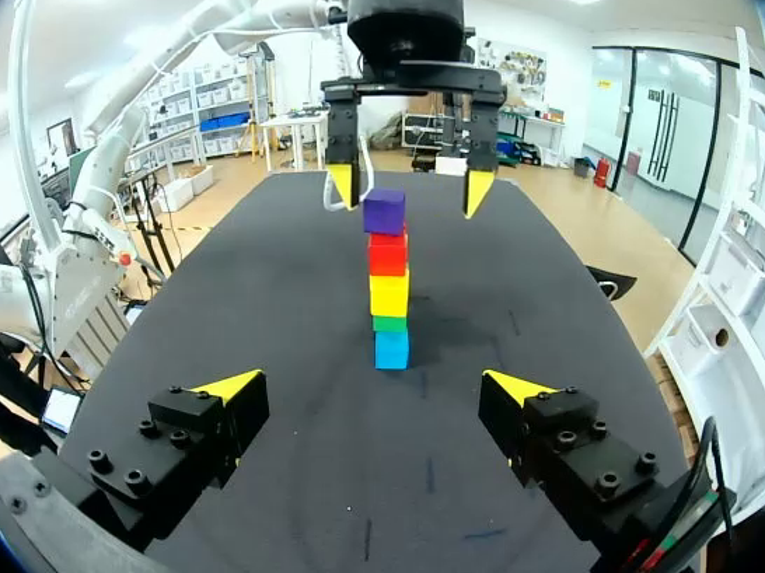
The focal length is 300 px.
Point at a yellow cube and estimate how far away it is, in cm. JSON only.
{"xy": [390, 292], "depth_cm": 24.1}
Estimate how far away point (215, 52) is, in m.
3.07
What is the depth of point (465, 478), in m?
0.18
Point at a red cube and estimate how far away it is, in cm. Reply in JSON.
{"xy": [386, 247], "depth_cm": 23.1}
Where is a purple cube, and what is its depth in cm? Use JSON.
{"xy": [383, 205], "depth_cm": 22.5}
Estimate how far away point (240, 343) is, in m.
0.29
